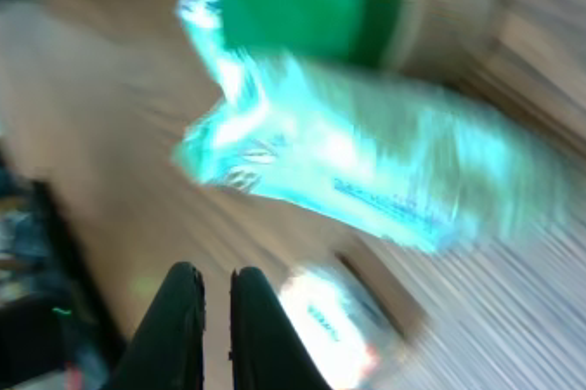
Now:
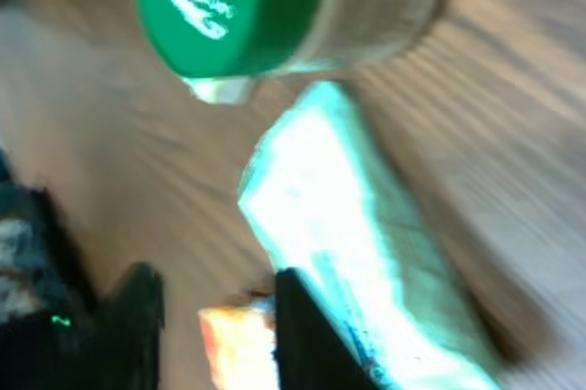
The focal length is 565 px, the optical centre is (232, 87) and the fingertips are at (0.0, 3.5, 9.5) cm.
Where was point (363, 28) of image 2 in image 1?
[430, 56]
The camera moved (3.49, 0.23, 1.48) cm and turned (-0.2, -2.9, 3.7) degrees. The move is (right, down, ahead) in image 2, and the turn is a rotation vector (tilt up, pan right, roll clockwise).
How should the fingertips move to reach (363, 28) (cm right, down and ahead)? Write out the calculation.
Match in image 1: (430, 56)
Lens distortion: small
Corrected for the turn = (430, 56) rotated by (0.2, 2.9, -3.7) degrees = (460, 40)
Shift in x = 460 - 363 = 97 px
Pixels from centre = 460 - 232 = 228 px
Depth = (focal length × move right - pixels from centre × move ahead) / shift = (565 × 3.49 - 228 × 1.48) / 97 = (1971.85 - 337.44) / 97 = 1634.41 / 97 = 16.8 cm
Right of the camera = (x - centre x) × depth / focal length = (363 - 232) × 16.8 / 565 = 3.9 cm
Down from the camera = (y - centre y) × depth / focal length = (28 - 87) × 16.8 / 565 = -1.8 cm
Offset = (right, down, depth) - fingertips = (3.9, -1.8, 16.8) - (0.0, 3.5, 9.5) = (3.9, -5.3, 7.3) cm
Between the fingers? no
